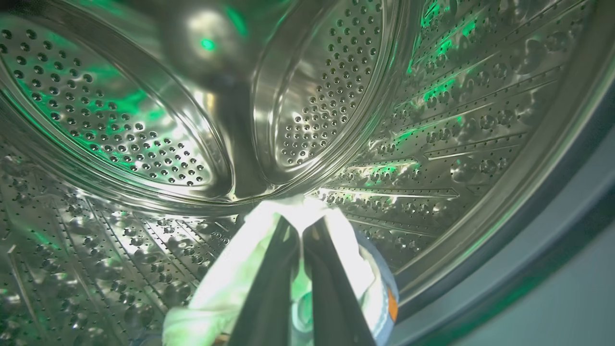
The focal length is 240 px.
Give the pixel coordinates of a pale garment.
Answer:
(226, 283)

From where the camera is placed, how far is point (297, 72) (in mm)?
329

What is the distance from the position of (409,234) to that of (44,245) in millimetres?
384

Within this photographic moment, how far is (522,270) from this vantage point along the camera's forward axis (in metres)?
0.110

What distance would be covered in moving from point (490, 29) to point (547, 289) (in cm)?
22.1

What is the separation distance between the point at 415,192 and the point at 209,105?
293 millimetres

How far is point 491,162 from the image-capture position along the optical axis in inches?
8.19

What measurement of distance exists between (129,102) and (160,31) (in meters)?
0.103

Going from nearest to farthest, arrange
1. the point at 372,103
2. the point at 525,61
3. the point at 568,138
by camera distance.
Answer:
the point at 568,138, the point at 525,61, the point at 372,103

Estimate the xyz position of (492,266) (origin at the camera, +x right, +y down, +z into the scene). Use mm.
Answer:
(99, 55, 122)

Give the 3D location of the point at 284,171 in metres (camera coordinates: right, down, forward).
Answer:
(-0.037, 0.011, 0.396)

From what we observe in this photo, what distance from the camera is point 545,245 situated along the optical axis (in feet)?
0.343

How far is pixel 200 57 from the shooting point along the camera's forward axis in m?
0.288

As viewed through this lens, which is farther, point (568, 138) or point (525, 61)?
point (525, 61)

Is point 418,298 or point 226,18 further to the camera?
point 226,18

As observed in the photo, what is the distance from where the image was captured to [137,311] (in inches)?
9.22

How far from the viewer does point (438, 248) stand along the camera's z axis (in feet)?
0.521

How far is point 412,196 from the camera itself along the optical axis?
0.921 ft
